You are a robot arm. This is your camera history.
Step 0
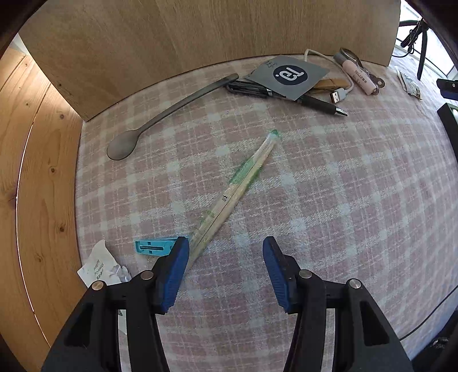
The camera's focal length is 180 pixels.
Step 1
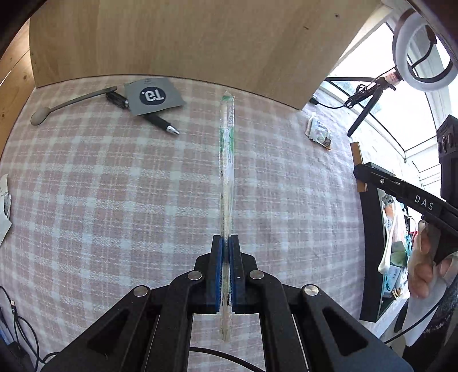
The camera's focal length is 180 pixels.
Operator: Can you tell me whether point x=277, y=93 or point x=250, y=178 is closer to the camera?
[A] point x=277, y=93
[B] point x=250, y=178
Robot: [B]
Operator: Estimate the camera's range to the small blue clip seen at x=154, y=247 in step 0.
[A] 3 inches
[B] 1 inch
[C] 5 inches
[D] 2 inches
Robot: [C]
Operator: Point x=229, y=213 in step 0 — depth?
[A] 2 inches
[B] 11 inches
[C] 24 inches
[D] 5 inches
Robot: [D]
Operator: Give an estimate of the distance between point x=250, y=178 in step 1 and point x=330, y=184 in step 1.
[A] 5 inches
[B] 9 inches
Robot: [A]
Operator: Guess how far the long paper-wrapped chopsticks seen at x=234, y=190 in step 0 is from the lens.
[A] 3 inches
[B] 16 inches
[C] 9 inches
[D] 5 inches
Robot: [D]
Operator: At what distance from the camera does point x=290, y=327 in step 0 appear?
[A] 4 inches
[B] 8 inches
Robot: [A]
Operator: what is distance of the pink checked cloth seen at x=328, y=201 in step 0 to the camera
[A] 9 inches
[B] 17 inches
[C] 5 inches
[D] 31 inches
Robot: [C]
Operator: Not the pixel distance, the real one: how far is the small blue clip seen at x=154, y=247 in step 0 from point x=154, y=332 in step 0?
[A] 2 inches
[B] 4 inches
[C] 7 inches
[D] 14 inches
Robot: [B]
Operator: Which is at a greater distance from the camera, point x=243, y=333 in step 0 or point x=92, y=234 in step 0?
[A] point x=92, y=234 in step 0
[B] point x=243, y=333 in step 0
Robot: [A]
